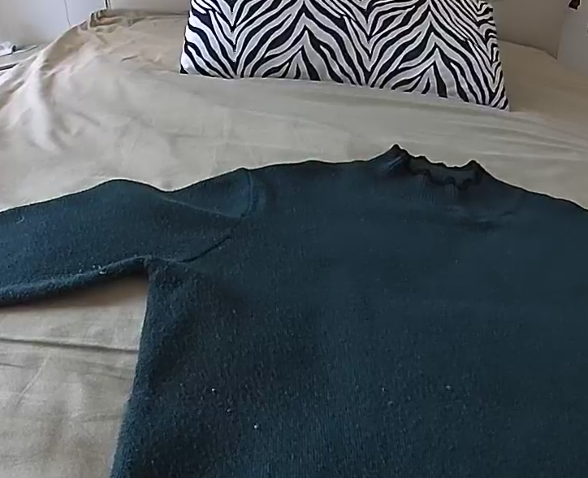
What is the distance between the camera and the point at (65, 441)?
0.205m.
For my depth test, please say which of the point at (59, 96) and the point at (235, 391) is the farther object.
The point at (59, 96).
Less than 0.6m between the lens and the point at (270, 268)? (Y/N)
Y.
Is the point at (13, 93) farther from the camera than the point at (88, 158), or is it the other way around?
The point at (13, 93).
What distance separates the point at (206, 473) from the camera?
0.197m.
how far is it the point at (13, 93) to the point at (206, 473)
0.806m.
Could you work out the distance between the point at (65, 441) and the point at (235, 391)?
0.089m.
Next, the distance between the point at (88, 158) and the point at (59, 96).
0.306m.
